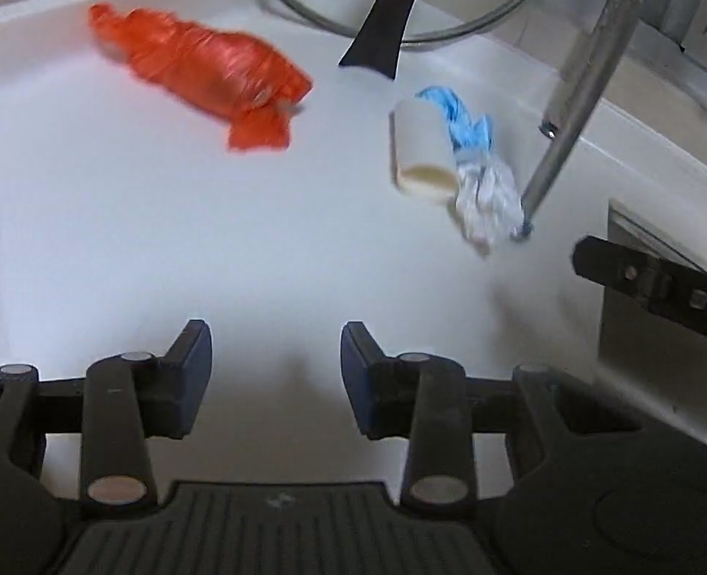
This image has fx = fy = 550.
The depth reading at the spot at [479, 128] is 17 inches.
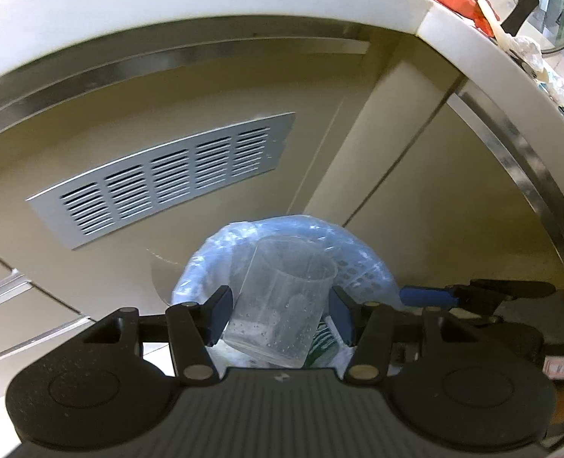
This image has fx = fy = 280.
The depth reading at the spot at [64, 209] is 7 inches.
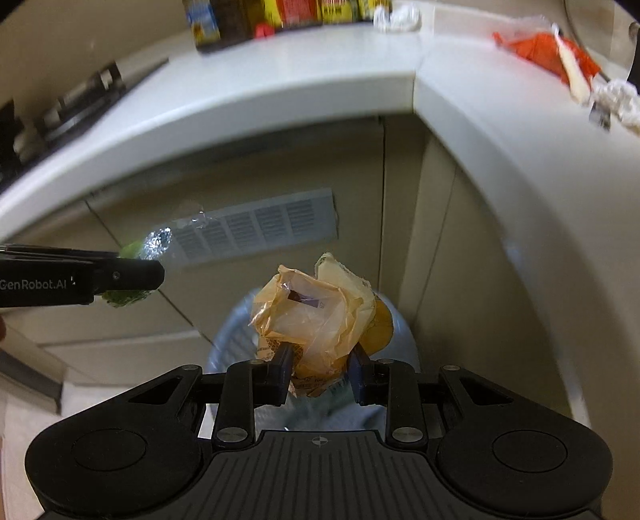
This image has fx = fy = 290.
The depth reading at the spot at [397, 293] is 20 inches.
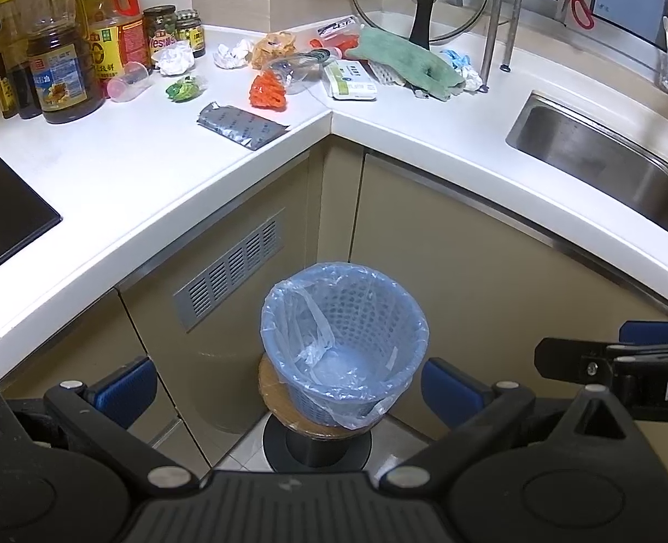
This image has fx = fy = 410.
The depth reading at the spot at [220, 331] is 24 inches.
